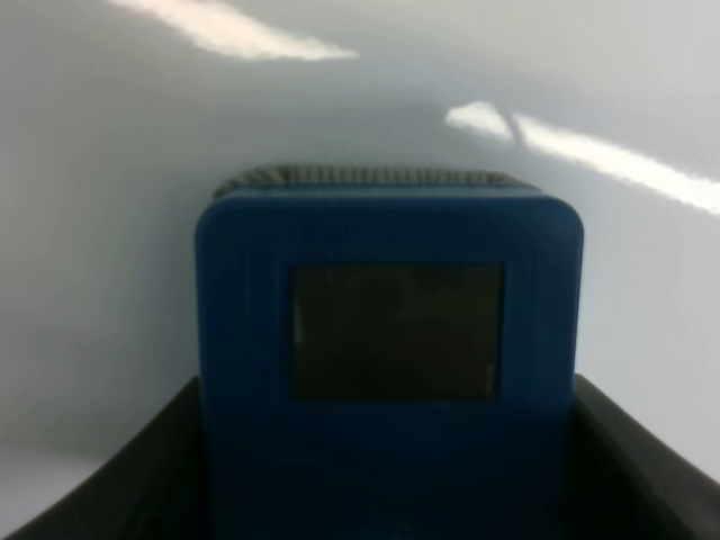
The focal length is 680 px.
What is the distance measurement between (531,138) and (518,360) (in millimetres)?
58

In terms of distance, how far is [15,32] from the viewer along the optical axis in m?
0.122

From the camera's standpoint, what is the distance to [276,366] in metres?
0.098

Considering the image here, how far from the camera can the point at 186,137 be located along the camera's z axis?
13.0cm

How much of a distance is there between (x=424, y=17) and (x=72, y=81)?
66mm

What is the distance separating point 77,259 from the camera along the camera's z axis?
13.0 cm

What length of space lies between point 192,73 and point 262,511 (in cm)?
7.8

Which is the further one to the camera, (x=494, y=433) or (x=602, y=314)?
(x=602, y=314)

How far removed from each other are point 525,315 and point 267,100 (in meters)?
0.065

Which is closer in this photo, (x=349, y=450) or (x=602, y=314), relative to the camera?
(x=349, y=450)

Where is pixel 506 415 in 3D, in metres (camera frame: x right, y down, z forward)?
(0.021, 0.021, 0.102)

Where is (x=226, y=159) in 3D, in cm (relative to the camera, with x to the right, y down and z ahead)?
(-2.6, -2.1, 13.2)

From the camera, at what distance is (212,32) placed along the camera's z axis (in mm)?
127

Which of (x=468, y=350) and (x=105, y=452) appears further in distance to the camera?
(x=105, y=452)

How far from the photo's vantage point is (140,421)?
0.457ft

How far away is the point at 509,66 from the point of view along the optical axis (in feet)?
0.448

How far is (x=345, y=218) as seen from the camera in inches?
3.76

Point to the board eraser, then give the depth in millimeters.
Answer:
[388, 360], 99 millimeters
